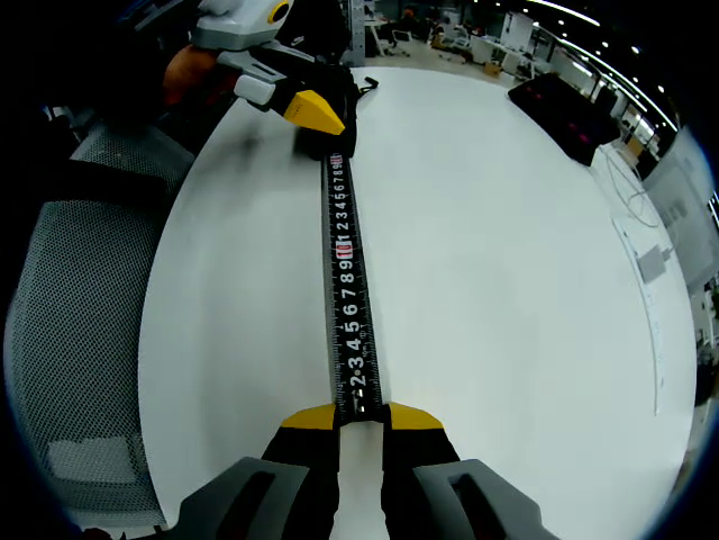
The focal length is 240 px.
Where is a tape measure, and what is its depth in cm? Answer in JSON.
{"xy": [353, 351], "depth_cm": 11.7}
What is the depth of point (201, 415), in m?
0.121
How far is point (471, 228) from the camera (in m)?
0.170
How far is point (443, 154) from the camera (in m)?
0.206
